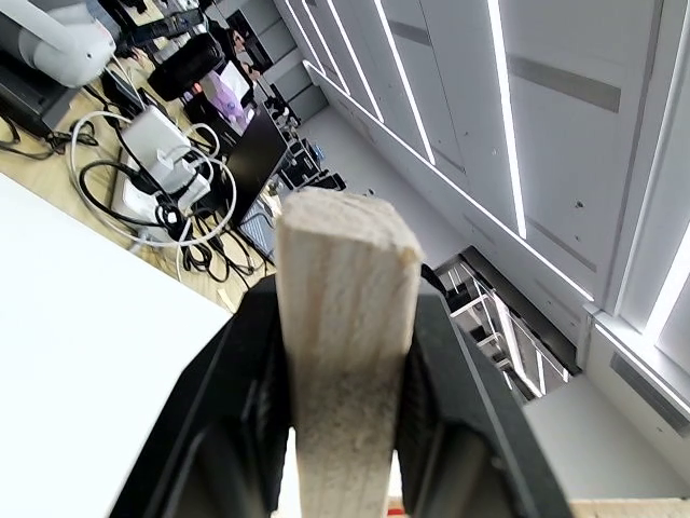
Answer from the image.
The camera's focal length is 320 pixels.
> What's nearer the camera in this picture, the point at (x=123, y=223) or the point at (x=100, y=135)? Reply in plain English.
That's the point at (x=123, y=223).
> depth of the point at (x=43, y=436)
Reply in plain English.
Close to 0.225 m.
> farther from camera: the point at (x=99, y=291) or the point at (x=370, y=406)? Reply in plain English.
The point at (x=99, y=291) is farther.
